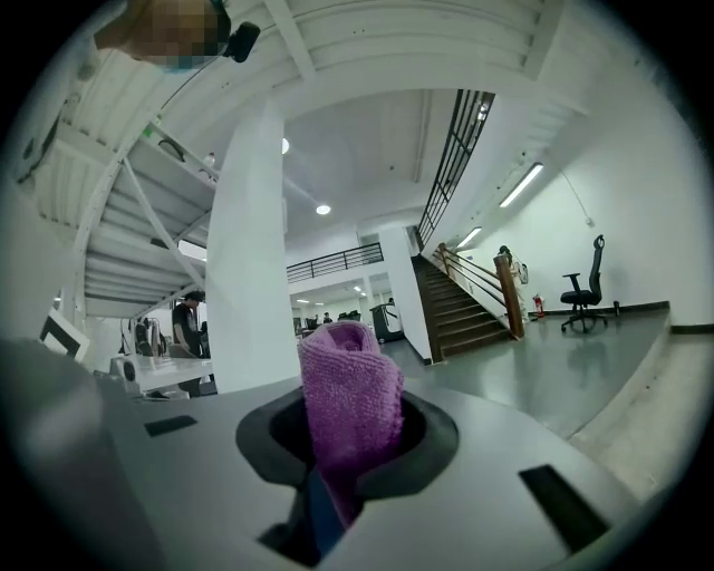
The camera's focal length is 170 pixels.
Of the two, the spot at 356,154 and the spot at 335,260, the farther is the spot at 335,260.
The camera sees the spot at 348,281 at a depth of 574 cm.
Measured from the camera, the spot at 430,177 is 507 cm away.
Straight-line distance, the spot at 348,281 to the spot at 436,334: 408 cm.
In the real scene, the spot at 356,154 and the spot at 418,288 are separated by 424 cm, point to point.
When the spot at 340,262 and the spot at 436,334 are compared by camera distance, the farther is the spot at 340,262.
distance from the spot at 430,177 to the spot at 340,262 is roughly 446 cm
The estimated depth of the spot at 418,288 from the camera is 204 cm.
